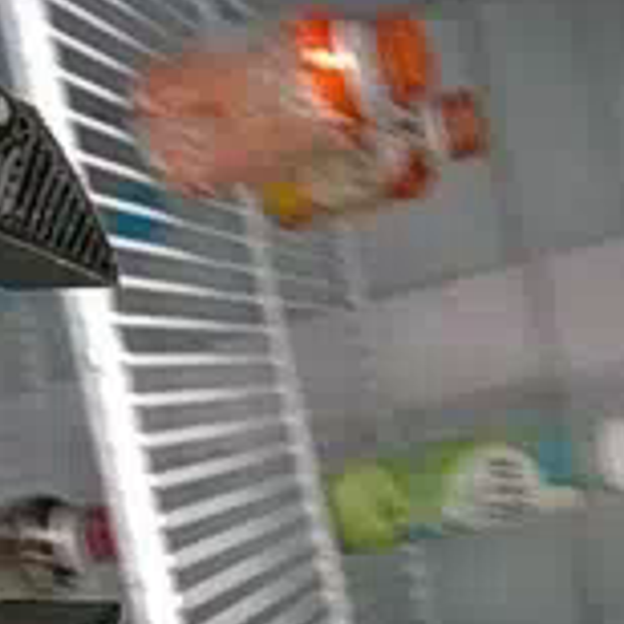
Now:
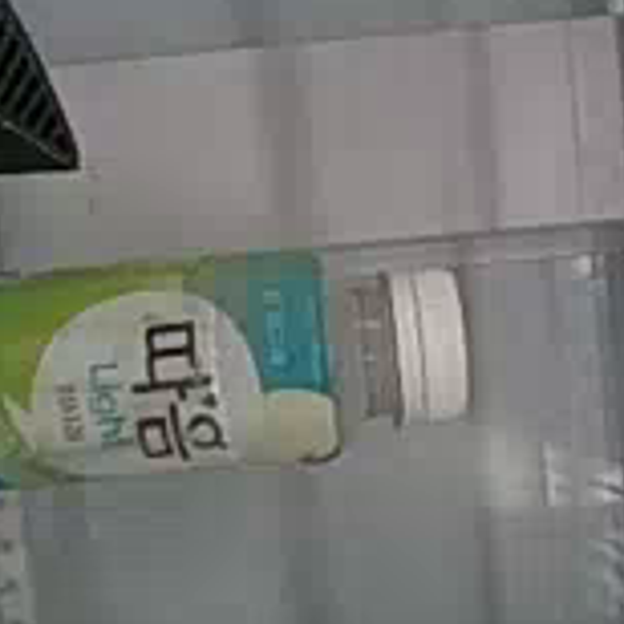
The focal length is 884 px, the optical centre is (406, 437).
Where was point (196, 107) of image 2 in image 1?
[487, 303]
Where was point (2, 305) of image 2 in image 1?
[430, 459]
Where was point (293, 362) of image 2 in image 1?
[558, 474]
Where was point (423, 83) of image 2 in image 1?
[617, 270]
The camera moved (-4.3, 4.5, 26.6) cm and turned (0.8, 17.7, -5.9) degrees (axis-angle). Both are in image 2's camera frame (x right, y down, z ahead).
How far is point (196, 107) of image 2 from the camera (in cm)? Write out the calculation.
Match in image 1: (487, 303)
Lens distortion: small
Corrected for the turn = (487, 303) rotated by (-0.8, -17.7, 5.9) degrees = (224, 308)
Disparity in y = 308 - 107 = 201 px
Pixels from centre = 308 - 437 = -129 px
Depth = (focal length * move down - pixels from centre * move ahead) / disparity = (884 * 4.5 - (-129) * 26.6) / 201 = (3978 - (-3431.4)) / 201 = 7409.4 / 201 = 36.9 cm
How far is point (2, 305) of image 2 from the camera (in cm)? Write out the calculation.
Match in image 1: (430, 459)
Lens distortion: small
Corrected for the turn = (430, 459) rotated by (-0.8, -17.7, 5.9) degrees = (147, 460)
Disparity in y = 460 - 305 = 155 px
Pixels from centre = 460 - 437 = 23 px
Depth = (focal length * move down - pixels from centre * move ahead) / disparity = (884 * 4.5 - 23 * 26.6) / 155 = (3978 - 611.8) / 155 = 3366.2 / 155 = 21.7 cm
